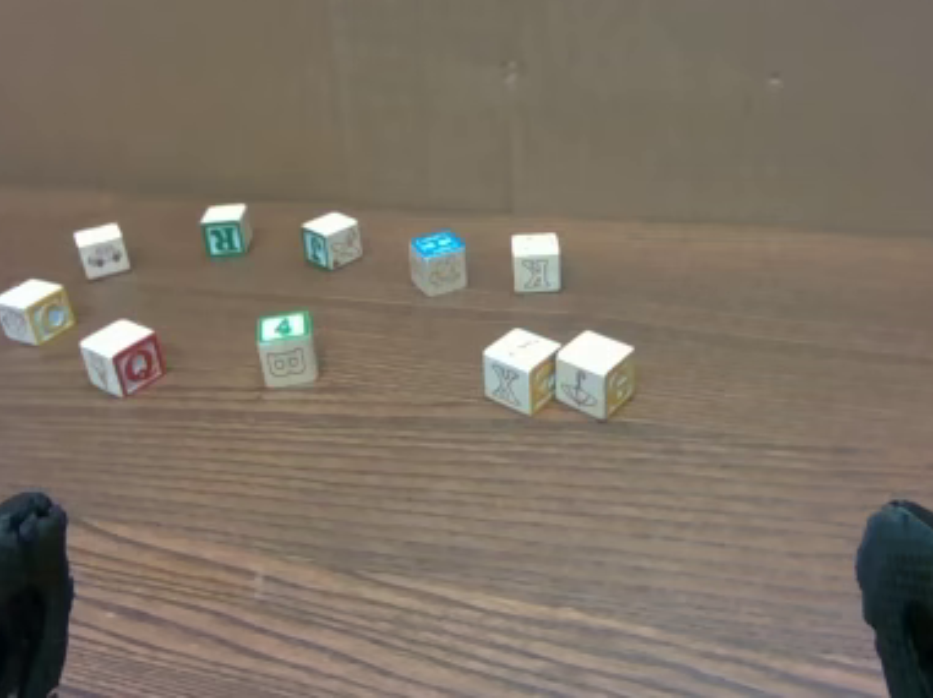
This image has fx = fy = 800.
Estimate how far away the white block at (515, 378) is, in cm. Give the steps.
Physical span ≈ 3.9 cm
Endpoints: (507, 405), (531, 333)
Span in the image = √((531 − 507)² + (405 − 333)²) = 76 px
Depth = focal length × physical span ÷ span in the image = 800 × 3.9 ÷ 76 = 41.1 cm
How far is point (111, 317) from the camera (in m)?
0.533
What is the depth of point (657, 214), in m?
0.617
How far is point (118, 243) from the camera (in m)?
0.578
